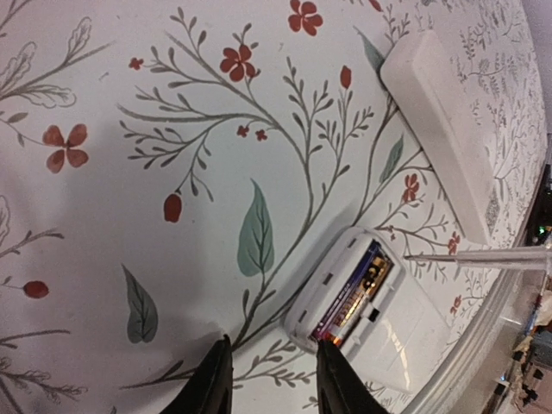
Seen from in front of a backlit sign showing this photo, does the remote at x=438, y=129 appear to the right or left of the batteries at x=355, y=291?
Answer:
Right.
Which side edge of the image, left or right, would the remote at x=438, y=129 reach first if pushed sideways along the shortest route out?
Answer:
Right.
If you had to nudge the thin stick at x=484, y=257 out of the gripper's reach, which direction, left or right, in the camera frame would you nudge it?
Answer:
Right.
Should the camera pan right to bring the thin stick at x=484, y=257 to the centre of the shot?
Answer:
Yes.
